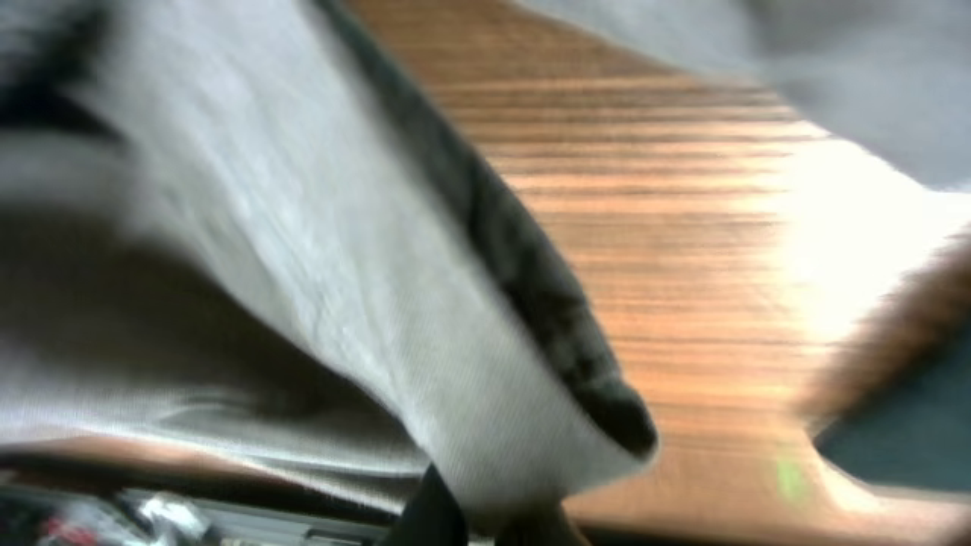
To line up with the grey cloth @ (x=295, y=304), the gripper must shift left.
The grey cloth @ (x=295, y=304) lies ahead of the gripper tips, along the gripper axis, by 6.6 cm.
